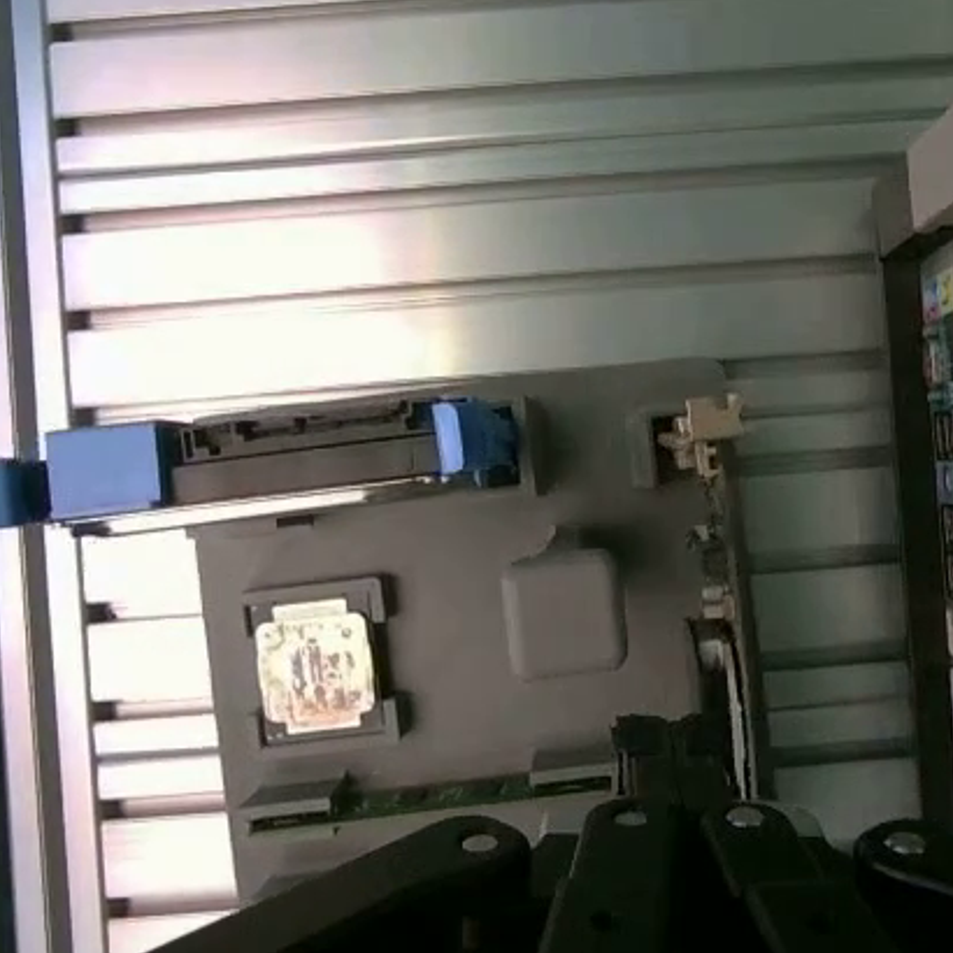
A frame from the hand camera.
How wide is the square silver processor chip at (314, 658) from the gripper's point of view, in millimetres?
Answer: 43 millimetres
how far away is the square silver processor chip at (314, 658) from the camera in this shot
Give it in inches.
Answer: 13.6 inches
